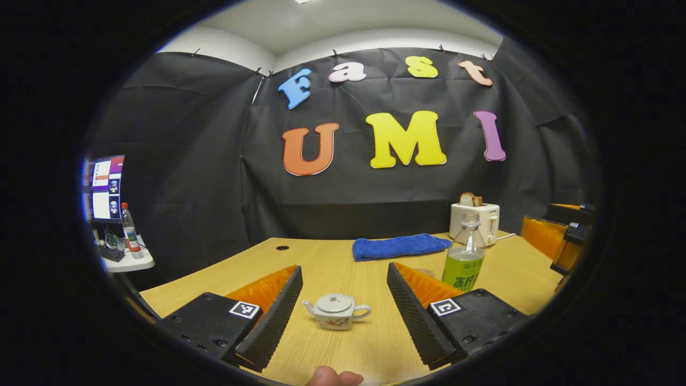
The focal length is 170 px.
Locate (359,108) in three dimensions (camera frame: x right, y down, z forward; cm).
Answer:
(8.1, -49.5, 73.9)

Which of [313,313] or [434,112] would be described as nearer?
[313,313]

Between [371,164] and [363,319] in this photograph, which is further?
[371,164]

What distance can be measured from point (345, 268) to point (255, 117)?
1060 mm

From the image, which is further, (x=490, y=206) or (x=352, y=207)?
(x=352, y=207)

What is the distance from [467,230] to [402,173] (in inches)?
21.31

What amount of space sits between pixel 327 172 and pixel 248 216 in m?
0.532

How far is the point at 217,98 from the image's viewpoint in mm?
657

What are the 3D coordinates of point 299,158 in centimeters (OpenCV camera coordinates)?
(-21.3, -21.2, 80.7)

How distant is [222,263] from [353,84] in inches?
43.65

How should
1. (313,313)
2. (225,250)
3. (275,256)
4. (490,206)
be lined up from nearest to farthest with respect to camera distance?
(313,313) → (490,206) → (275,256) → (225,250)

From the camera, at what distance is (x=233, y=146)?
808 millimetres

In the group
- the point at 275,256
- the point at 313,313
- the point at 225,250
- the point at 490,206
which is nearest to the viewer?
the point at 313,313

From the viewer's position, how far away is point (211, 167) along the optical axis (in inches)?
27.23

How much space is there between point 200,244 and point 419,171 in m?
1.100

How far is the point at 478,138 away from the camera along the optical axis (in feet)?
1.876

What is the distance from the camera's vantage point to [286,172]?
2.686 feet

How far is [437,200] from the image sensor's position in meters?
0.635

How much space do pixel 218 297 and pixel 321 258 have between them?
0.500 meters

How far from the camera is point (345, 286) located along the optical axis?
13.49 inches

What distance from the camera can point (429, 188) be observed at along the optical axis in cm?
64.5

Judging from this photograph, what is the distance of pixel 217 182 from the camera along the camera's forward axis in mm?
720

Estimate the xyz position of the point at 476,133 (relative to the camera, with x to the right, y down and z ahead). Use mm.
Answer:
(640, -345, 575)
